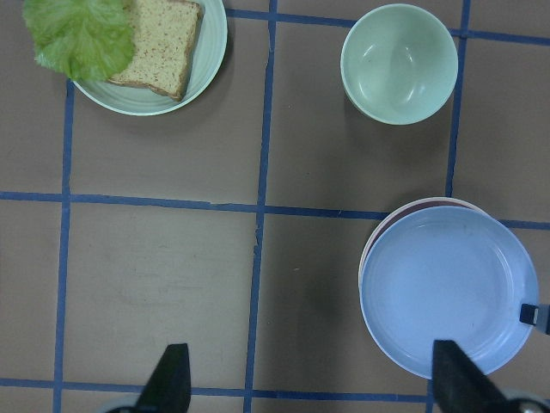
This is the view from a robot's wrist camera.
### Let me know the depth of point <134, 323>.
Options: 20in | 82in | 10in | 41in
20in

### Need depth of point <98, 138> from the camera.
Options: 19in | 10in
19in

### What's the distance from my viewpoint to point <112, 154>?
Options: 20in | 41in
20in

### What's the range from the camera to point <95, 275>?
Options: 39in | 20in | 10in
20in

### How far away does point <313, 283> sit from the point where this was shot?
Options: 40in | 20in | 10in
20in

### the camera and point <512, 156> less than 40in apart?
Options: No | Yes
Yes

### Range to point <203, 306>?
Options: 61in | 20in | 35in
20in

